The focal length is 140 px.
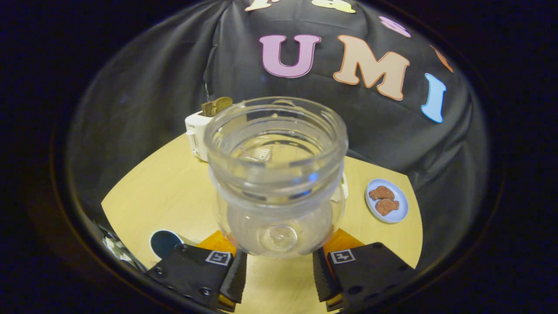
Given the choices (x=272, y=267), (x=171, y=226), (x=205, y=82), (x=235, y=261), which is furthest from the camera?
(x=205, y=82)

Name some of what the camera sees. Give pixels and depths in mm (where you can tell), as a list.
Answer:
- clear bottle (277, 175)
- dark round coaster (165, 243)
- desk (175, 191): 338 mm
- white toaster (197, 133): 365 mm

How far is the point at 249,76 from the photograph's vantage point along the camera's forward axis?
650 millimetres

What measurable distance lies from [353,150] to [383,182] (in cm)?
29.2

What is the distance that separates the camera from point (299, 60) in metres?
0.51

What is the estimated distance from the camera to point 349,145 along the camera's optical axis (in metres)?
0.67

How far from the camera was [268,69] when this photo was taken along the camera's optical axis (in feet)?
1.94

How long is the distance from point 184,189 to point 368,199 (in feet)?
1.81

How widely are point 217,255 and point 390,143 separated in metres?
0.75

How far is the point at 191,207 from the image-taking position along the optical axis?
1.018ft

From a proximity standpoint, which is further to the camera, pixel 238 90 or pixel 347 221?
pixel 238 90

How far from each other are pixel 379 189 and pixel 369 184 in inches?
2.04

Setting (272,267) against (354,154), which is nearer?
(272,267)

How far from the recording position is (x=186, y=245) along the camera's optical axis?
0.214ft

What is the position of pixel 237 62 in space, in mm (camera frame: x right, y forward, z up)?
(-264, 598, 670)

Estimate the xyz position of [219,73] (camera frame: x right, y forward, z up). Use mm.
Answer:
(-410, 677, 657)

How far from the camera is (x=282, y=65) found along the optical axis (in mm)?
551

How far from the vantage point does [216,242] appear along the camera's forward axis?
0.08 m
